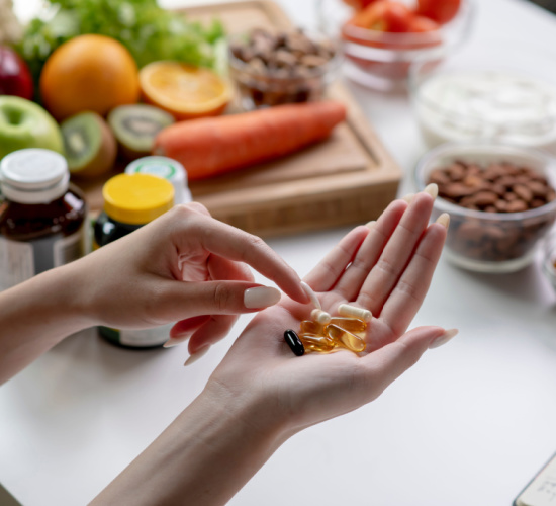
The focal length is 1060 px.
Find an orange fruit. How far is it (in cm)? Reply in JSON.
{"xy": [88, 77], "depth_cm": 84.6}
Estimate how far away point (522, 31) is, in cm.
107.4
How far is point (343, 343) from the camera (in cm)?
64.2
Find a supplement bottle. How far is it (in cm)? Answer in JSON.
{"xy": [121, 223], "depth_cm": 70.2}
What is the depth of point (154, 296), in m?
0.632
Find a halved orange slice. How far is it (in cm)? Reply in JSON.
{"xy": [184, 89], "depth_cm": 90.2}
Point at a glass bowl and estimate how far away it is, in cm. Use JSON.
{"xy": [285, 75], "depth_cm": 88.9}
